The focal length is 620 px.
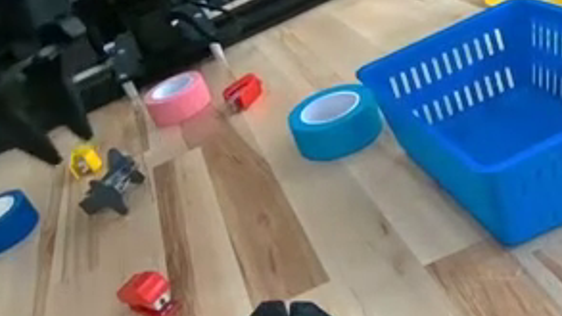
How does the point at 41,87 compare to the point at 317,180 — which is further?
the point at 41,87

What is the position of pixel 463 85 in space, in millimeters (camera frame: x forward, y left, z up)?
(407, -114, 45)

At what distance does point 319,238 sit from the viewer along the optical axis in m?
0.360

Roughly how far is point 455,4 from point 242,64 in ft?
0.712

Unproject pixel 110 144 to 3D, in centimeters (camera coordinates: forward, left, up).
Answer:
(61.1, 17.1, 1.3)

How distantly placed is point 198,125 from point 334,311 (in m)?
0.303

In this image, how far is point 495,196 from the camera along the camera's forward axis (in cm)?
28.2

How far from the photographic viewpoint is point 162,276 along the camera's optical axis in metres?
0.348

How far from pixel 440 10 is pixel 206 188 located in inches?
11.20

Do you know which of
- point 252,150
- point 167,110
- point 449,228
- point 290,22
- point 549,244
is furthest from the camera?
point 290,22

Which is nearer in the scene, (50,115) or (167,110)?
(50,115)

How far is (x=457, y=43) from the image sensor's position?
15.65 inches

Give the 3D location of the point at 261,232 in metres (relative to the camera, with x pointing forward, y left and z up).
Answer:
(0.386, 0.013, -0.047)

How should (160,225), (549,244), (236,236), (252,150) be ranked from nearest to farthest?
(549,244)
(236,236)
(160,225)
(252,150)

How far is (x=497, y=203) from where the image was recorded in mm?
284

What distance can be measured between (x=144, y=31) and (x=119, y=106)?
87 millimetres

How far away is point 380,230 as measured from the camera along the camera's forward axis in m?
0.347

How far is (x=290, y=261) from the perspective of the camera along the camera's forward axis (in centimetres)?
35.1

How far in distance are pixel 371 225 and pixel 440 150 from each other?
0.203 ft

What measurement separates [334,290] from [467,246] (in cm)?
6.9

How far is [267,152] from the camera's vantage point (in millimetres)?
474

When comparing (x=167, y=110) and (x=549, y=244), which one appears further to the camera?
(x=167, y=110)

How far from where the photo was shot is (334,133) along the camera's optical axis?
421mm
